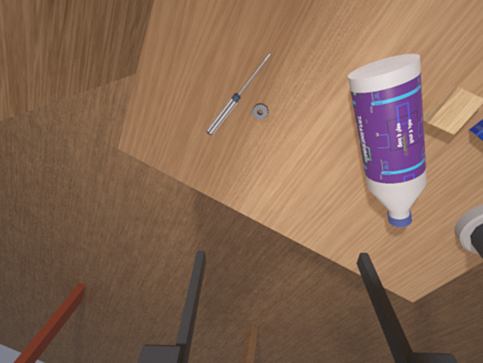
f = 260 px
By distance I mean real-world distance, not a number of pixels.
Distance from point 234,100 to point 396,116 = 198 millimetres
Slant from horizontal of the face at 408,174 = 13 degrees
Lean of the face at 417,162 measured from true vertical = 56 degrees
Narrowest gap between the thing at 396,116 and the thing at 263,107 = 106 millimetres
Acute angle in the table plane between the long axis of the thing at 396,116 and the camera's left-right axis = 69 degrees
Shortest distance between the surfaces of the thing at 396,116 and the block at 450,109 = 15 millimetres
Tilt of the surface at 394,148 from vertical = 82 degrees
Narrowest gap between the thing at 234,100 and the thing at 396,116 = 97 millimetres
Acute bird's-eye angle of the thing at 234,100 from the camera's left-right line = 52 degrees
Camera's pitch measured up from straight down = 34 degrees
